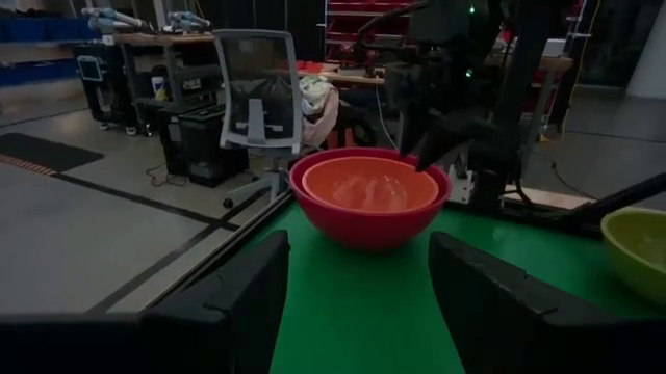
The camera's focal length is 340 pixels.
gripper to the red bowl at (366, 232): go left or go right?
Right.
